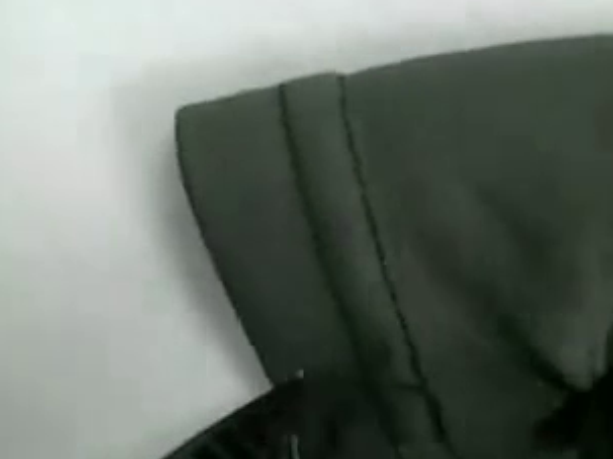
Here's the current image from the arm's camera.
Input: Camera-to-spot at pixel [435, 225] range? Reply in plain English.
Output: 12.7 centimetres.
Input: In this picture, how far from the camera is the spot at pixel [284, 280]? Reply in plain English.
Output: Roughly 13.2 centimetres from the viewpoint.
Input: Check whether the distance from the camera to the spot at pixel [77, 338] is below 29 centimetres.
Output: yes
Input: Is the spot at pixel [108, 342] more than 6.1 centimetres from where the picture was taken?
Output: yes
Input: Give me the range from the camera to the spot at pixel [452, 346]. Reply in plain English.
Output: About 13.0 centimetres.
